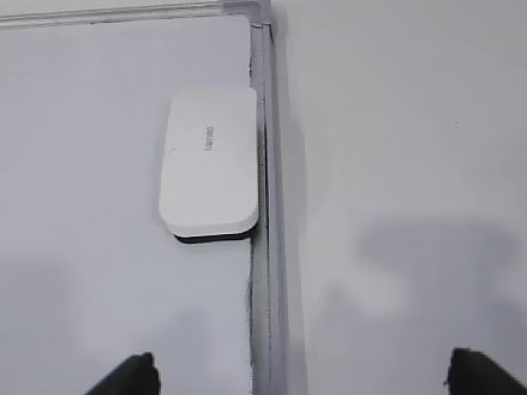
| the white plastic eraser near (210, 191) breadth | 2.4 in. |
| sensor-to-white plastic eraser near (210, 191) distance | 14.3 in. |
